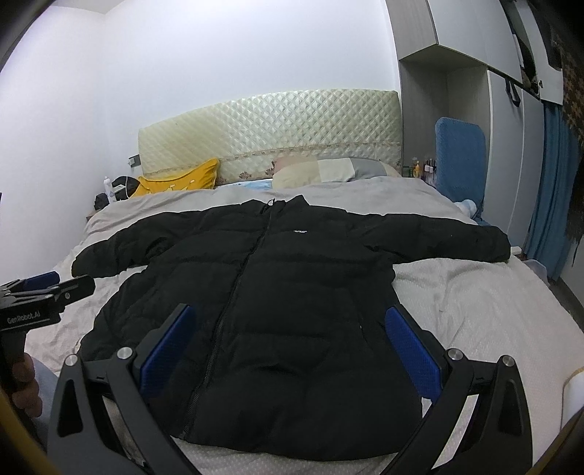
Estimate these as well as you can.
Operator: Depth order question: does the point at 419,259 come after the point at 160,108 going away from the camera? Reply YES or NO.
Robot: NO
Operator: Give the 3D distance separating the point at 288,375 and the point at 448,359. A rough figure will do.
Robot: 20cm
Operator: depth from camera for the point at 288,375
A rough figure will do.
Robot: 22cm
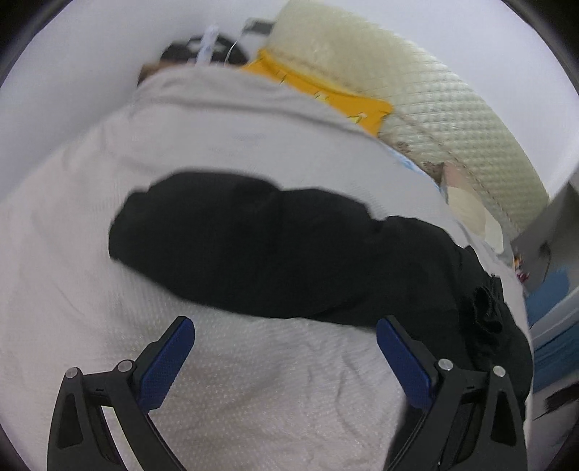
Operator: Depth order question: does the point at 199,223 come after the point at 248,70 going away from the camera? Reply YES or NO.
Robot: NO
Operator: Give the 3D distance separating the point at 279,78 and the point at 248,70. A rough figure will do.
Robot: 13cm
Operator: depth from camera for the point at 249,407
A rough figure will do.
Robot: 17cm
